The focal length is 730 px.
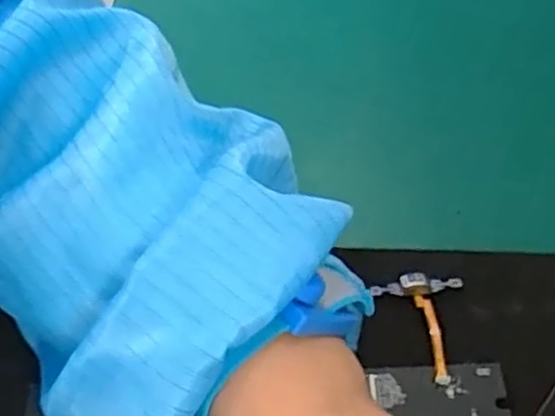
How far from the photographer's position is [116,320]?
195 millimetres

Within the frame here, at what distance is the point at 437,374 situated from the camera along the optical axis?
26.0 centimetres

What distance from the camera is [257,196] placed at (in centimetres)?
20.1

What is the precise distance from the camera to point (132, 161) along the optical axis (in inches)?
9.01

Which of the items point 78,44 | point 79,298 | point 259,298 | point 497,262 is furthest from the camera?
point 497,262

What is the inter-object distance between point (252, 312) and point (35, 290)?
8.1cm

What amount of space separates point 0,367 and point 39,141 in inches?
3.38

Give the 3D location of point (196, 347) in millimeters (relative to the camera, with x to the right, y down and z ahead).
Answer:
(-20, 35, 184)

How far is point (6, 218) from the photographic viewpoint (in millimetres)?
237

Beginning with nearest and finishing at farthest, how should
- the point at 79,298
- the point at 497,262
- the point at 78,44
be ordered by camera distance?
1. the point at 79,298
2. the point at 78,44
3. the point at 497,262

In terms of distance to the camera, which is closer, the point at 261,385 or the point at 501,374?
the point at 261,385

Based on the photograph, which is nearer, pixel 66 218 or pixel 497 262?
pixel 66 218

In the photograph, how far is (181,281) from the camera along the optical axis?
193 mm

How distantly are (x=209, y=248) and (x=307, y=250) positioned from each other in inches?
1.05

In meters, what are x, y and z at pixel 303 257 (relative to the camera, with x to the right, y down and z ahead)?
(0.007, 0.014, 0.199)

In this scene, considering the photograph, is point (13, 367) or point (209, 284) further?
point (13, 367)

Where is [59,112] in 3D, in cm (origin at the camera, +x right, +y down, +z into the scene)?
(-7.4, -3.2, 25.2)

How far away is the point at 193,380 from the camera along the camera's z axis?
183 millimetres

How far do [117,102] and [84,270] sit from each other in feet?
0.186

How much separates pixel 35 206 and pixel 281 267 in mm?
86

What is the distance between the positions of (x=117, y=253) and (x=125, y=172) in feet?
0.085

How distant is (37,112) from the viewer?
253 millimetres

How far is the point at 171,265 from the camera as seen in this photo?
7.64 inches
